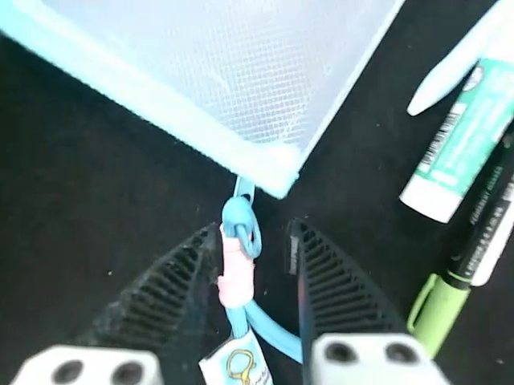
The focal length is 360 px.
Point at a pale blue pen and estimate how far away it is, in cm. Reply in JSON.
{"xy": [452, 68], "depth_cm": 14.6}
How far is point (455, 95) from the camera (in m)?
0.152
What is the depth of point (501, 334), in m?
0.174
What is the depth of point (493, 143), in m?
0.136
